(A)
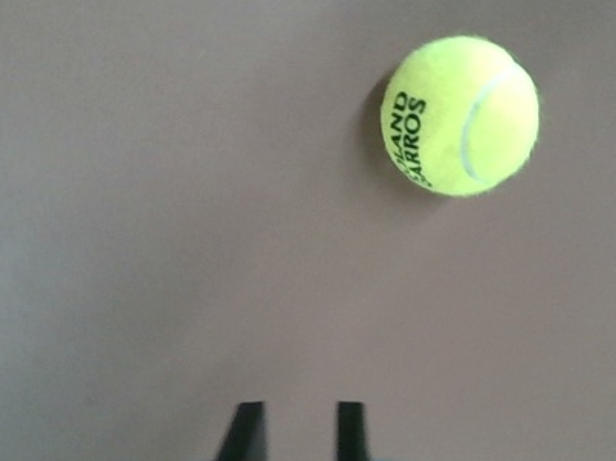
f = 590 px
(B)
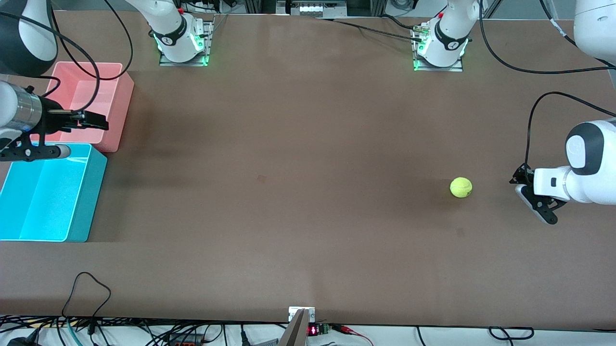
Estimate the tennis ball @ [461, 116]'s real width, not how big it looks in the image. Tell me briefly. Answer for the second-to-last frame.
My estimate is 67 millimetres.
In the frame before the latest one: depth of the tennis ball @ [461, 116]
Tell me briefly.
Its depth is about 232 millimetres.
